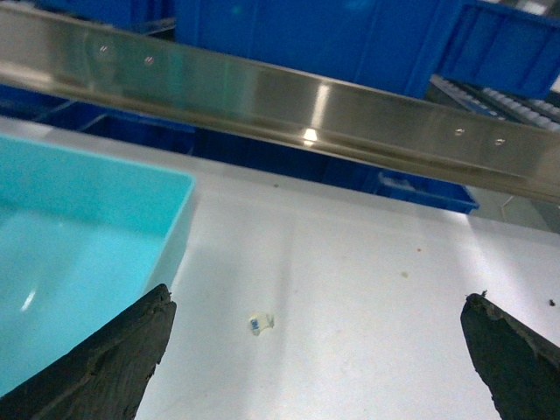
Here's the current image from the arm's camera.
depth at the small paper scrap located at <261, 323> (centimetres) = 36.6
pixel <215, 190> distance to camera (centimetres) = 51.0
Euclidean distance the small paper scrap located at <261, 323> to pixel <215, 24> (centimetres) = 35.2
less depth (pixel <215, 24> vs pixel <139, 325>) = pixel <139, 325>
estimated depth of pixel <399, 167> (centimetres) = 49.2
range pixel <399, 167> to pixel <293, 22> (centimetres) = 23.4
